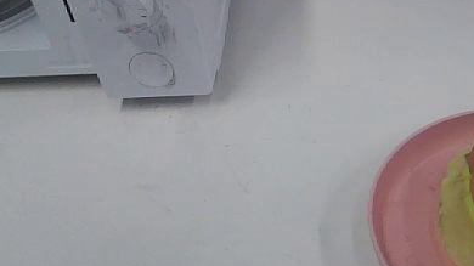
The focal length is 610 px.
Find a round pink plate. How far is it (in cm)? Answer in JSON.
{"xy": [415, 260], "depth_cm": 41.4}
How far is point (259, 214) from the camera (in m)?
0.456
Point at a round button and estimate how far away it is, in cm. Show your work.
Location: (150, 68)
Opposite edges: (129, 69), (173, 69)
Apparent span = 173 - 129 = 44 px
True span: about 3.6 cm
Depth = focal length * true span / apparent span = 610 * 3.6 / 44 = 49.9 cm
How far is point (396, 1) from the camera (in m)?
0.627
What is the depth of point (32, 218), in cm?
46.6
